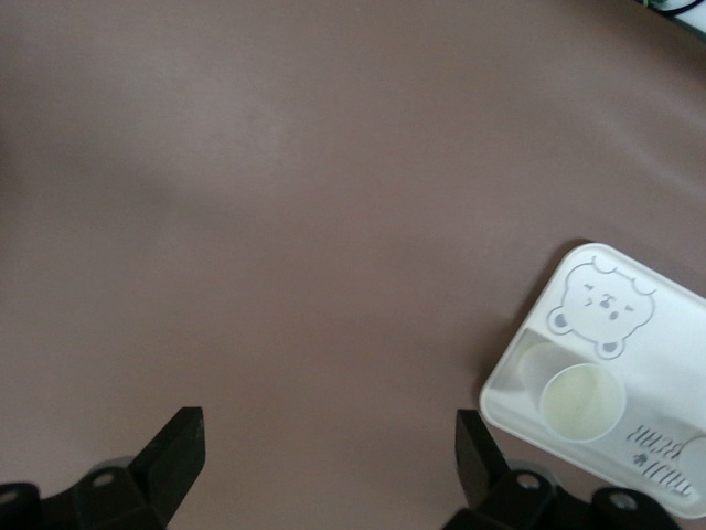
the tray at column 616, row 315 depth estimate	44.6cm.
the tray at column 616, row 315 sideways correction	28.3cm to the right.
